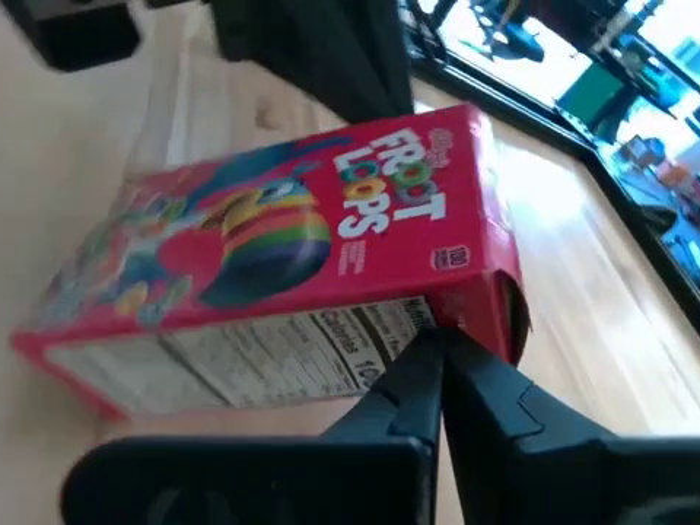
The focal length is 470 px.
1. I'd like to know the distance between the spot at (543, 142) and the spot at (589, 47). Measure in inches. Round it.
76 inches
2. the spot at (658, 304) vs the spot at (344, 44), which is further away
the spot at (658, 304)
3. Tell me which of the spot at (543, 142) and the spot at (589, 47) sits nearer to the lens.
the spot at (543, 142)
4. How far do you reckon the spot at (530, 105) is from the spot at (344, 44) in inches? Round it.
21 inches
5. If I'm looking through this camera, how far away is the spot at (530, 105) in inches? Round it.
23 inches
